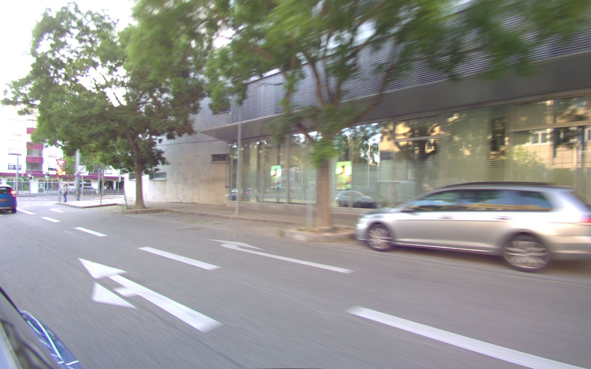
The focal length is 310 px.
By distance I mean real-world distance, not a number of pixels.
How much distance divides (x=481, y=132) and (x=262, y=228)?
797cm

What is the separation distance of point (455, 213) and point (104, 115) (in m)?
13.9

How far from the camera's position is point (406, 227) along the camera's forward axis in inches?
253

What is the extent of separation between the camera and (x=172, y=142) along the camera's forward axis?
72.5 ft

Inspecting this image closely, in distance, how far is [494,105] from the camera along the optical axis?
32.2 feet

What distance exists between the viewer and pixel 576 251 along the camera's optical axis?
475 cm

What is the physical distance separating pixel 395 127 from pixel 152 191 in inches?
724

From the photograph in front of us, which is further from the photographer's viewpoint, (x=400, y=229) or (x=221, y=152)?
(x=221, y=152)

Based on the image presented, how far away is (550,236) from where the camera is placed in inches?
195

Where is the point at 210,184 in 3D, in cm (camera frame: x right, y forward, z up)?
(-532, 2035, -3)

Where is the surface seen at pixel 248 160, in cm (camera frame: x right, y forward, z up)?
(-265, 1924, 140)

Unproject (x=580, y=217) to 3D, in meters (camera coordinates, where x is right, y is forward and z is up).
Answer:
(4.49, 4.75, -0.51)

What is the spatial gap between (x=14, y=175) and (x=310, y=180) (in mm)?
68559

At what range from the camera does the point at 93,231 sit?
10612mm

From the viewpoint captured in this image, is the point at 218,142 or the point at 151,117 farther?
the point at 218,142

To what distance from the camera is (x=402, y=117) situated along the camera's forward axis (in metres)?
11.5

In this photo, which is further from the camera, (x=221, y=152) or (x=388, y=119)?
(x=221, y=152)

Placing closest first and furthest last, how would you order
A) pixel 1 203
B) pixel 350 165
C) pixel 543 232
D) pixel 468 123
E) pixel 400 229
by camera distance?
pixel 543 232, pixel 400 229, pixel 468 123, pixel 350 165, pixel 1 203

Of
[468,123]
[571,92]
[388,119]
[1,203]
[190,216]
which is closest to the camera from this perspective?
[571,92]

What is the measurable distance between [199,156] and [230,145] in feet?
8.51

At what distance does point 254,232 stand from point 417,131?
25.9 ft

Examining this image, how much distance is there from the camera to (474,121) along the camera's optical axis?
10.3 m

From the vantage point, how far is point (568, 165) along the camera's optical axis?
8.45 metres
